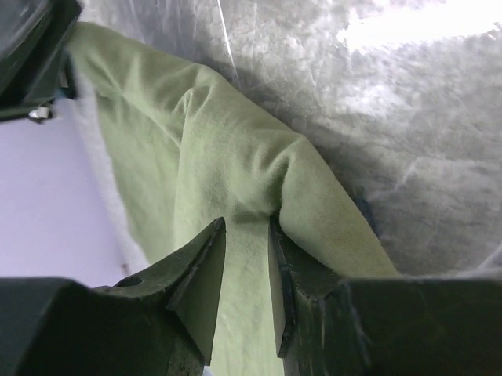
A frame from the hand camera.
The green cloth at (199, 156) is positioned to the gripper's left.
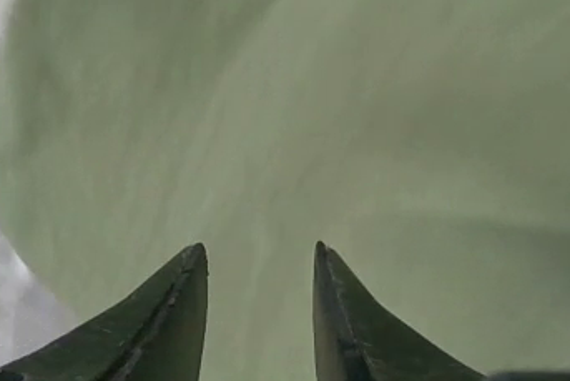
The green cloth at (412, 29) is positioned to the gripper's right.
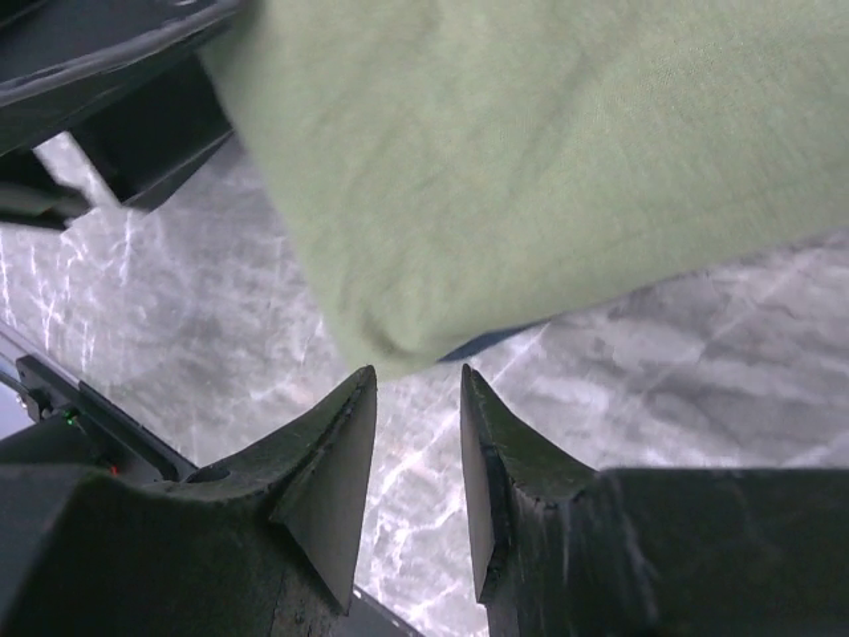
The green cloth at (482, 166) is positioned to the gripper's right.
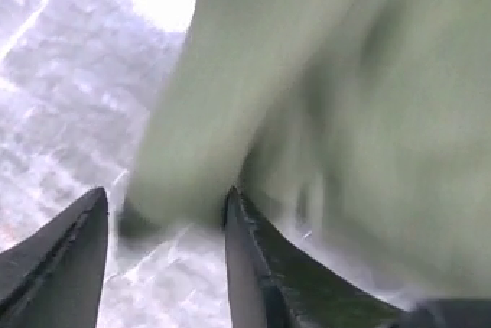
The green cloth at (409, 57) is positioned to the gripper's right.
